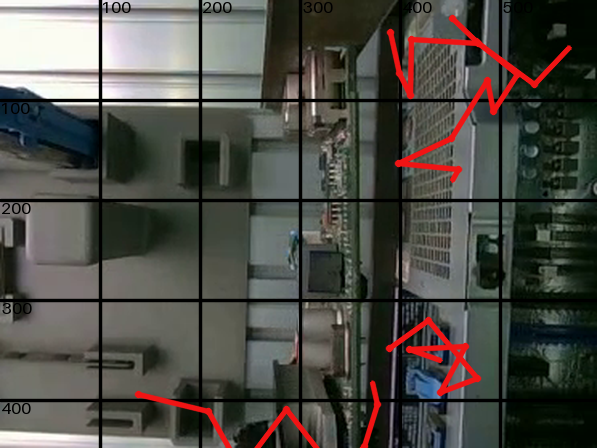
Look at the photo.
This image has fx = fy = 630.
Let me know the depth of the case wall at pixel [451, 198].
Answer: around 25.8 cm
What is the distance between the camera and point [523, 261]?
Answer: around 38.0 cm
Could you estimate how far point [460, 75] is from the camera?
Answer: around 25.1 cm
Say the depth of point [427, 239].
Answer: around 30.3 cm
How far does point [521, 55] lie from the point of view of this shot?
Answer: around 38.1 cm
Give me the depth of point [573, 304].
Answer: around 38.0 cm
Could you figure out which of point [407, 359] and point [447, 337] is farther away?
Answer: point [407, 359]
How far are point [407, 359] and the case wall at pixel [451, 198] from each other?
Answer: around 15.6 cm
